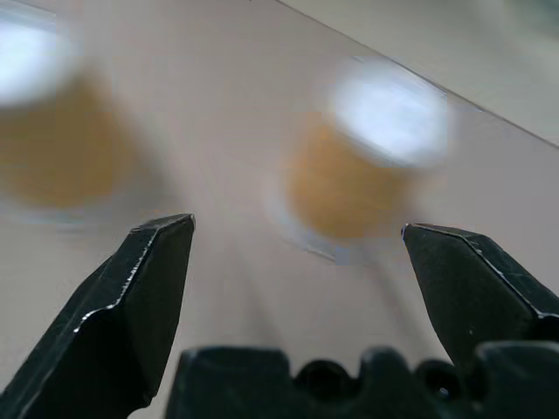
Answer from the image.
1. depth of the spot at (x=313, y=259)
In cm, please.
17.8
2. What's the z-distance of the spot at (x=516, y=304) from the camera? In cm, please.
6.1
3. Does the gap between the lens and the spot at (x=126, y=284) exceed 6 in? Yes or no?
No
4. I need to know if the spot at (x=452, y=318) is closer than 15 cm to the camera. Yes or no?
Yes
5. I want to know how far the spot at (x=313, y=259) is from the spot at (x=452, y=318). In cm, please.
10.2
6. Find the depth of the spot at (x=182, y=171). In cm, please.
19.3
